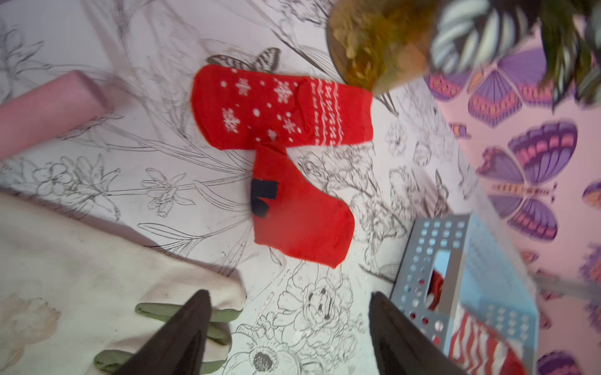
The red sock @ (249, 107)'s position minus the fingertip position, in camera axes x right, y down, z forward, units of millimeters: what is it? Answer: (-43, -126, 127)
